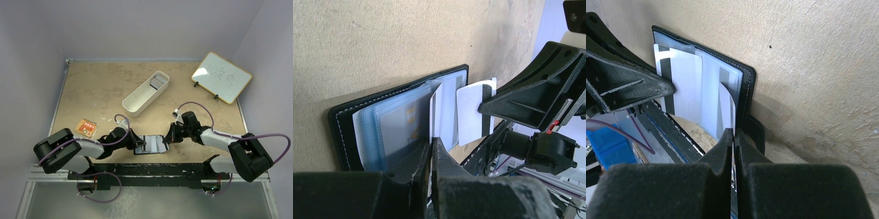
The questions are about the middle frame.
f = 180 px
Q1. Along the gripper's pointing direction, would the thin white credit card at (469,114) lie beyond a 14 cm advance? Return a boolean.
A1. false

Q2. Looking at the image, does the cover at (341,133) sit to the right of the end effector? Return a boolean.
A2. false

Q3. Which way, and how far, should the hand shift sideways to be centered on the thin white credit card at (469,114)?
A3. right 4 cm

